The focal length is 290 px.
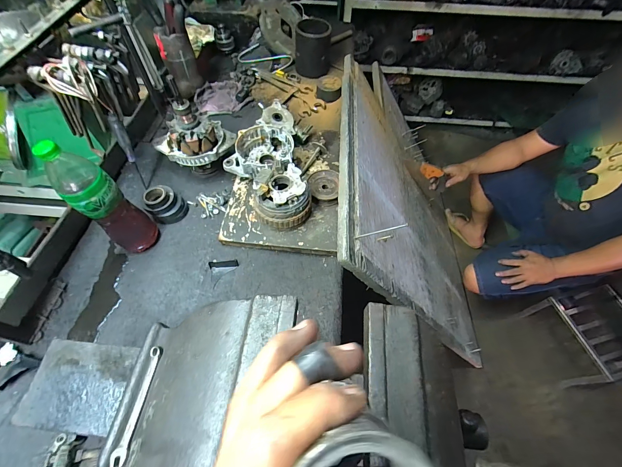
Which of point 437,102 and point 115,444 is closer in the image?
point 115,444

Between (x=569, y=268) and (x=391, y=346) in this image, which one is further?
(x=569, y=268)

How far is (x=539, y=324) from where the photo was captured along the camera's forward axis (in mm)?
1454

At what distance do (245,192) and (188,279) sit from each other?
237mm

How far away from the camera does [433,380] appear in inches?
10.73

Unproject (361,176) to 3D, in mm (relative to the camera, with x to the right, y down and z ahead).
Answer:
(115, -129, 659)

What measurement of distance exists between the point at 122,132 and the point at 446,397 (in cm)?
73.5

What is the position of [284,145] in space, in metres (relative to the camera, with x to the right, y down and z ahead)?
(-0.066, -0.217, 0.720)

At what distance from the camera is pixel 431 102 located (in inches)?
83.09

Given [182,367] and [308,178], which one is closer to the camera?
[182,367]

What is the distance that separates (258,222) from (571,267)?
118.4cm

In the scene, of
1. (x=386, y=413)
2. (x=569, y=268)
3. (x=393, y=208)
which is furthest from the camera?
(x=569, y=268)

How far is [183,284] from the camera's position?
600 millimetres

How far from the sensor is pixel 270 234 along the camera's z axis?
0.634 meters

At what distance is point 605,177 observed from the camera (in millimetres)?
940

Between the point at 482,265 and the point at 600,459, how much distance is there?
1.049 m

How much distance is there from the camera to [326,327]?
0.548m

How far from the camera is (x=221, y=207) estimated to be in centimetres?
69.8

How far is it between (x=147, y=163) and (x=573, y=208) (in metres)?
1.394

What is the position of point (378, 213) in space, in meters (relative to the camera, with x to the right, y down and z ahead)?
(0.158, -0.048, 0.685)

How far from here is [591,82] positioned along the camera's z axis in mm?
946

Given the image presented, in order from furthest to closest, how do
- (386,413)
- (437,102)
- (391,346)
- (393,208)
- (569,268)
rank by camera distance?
(437,102), (569,268), (393,208), (391,346), (386,413)

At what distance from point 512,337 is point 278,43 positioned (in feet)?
5.551
